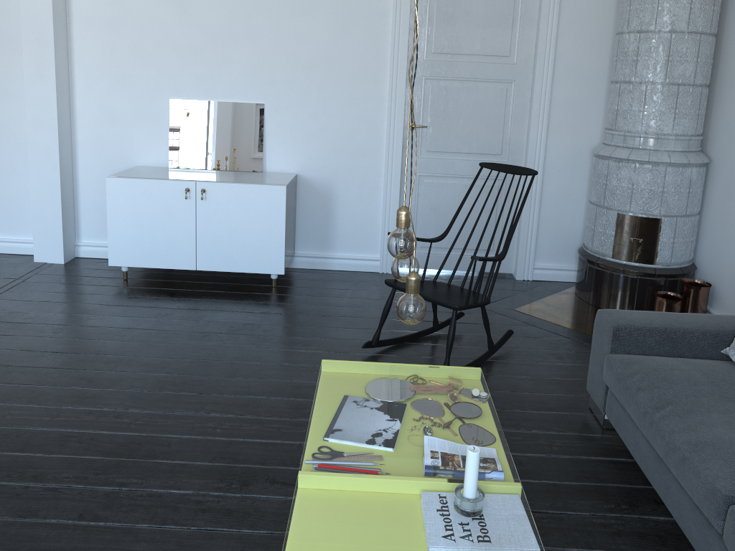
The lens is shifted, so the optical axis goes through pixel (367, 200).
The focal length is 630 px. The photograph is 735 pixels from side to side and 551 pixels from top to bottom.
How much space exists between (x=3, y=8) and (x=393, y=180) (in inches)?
121

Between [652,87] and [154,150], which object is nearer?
[652,87]

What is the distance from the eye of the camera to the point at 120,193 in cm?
421

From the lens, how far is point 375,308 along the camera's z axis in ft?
13.3

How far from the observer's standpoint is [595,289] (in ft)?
14.1

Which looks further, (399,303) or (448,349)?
(448,349)

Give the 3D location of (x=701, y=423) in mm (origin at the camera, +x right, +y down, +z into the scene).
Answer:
(1116, 747, 2111)

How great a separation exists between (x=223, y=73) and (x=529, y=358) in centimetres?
287

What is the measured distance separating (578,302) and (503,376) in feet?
4.61

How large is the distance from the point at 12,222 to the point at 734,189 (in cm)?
506

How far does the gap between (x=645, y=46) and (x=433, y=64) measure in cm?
142

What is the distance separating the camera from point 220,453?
8.03 ft

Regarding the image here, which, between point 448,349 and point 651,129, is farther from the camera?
point 651,129

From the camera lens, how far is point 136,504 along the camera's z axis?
7.02 ft

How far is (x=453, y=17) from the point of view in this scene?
455 cm

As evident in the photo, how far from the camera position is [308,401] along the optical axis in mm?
2869

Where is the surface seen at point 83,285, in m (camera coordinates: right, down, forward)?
(-1.91, 0.58, 4.24)

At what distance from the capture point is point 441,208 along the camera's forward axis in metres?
4.81

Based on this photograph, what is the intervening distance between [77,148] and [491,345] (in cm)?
334

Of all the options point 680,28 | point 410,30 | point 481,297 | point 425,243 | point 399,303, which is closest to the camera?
point 399,303

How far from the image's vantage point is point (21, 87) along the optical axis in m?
4.65

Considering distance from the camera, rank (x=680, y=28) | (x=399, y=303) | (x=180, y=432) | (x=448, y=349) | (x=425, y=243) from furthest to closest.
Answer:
(x=425, y=243)
(x=680, y=28)
(x=448, y=349)
(x=180, y=432)
(x=399, y=303)

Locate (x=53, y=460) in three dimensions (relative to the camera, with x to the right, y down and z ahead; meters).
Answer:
(-1.17, 0.97, 2.36)
